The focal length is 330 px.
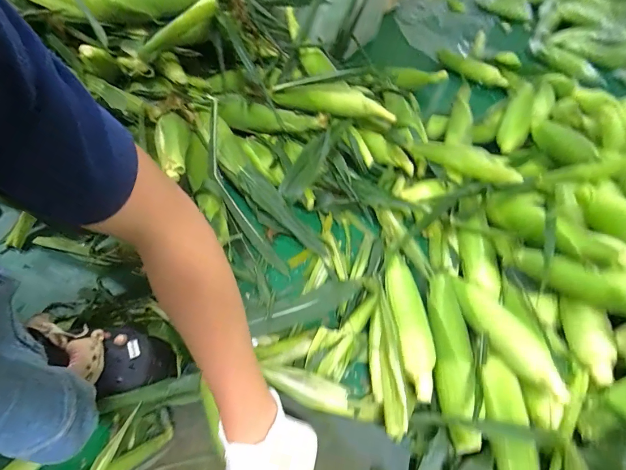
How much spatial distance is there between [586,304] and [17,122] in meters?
0.664

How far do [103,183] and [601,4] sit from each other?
161.9cm

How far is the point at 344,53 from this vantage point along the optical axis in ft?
2.914

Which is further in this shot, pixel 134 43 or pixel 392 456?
pixel 134 43

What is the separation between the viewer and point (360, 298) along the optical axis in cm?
54.5

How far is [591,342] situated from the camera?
0.472 metres

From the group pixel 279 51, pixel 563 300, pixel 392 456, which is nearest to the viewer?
pixel 392 456

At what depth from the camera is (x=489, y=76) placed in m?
0.885

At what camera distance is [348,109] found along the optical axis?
0.659 m

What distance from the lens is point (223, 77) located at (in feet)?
2.231

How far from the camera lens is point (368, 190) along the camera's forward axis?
632 mm

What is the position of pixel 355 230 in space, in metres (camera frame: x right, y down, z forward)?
(0.080, -0.009, 0.635)

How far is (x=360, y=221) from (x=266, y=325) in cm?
27.5

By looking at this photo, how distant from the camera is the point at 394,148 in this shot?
68.7 cm

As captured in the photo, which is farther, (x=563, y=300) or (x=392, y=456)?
(x=563, y=300)

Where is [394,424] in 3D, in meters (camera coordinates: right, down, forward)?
(0.103, 0.239, 0.420)

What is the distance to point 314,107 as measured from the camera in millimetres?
666

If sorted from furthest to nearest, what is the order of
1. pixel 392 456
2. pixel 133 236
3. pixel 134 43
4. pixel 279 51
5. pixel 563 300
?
pixel 279 51, pixel 134 43, pixel 563 300, pixel 392 456, pixel 133 236

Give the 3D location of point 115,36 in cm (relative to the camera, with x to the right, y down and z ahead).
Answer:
(-34.1, -34.2, 57.2)

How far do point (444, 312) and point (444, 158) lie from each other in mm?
295

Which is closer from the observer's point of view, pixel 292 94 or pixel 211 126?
pixel 211 126

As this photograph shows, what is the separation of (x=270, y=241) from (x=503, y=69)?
0.760 m

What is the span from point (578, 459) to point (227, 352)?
413 mm
